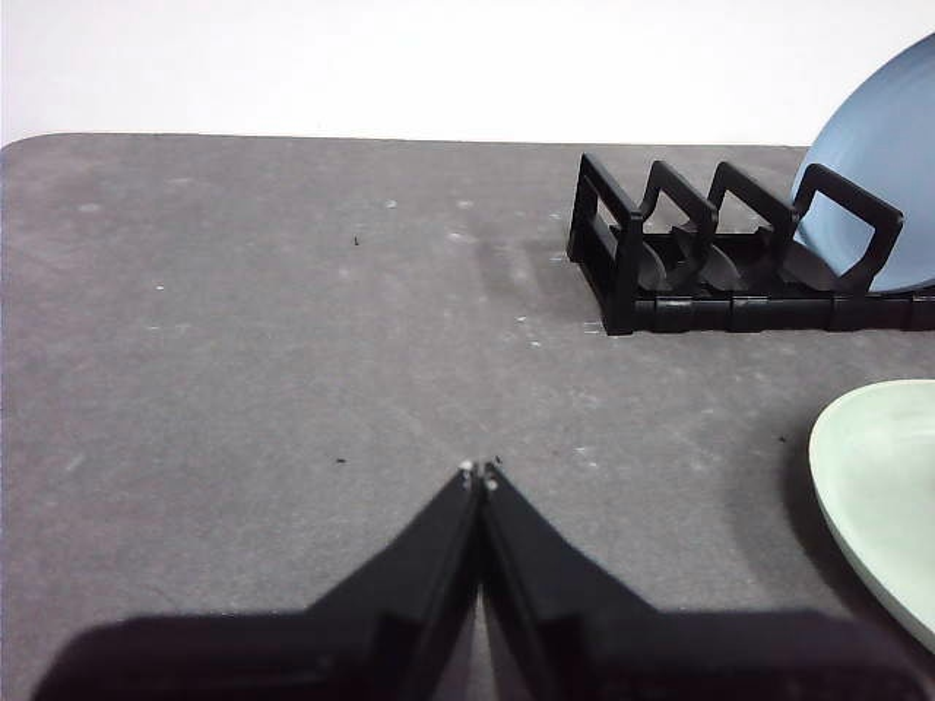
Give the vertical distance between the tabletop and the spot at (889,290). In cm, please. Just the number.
3.1
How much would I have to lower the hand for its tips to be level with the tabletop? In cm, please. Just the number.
11.9
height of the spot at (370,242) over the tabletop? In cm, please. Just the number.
0.0
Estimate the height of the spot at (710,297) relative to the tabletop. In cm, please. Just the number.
1.9
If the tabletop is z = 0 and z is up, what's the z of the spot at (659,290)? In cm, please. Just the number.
2.2
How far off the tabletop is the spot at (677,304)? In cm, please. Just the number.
1.8
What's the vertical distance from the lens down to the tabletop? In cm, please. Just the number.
21.4
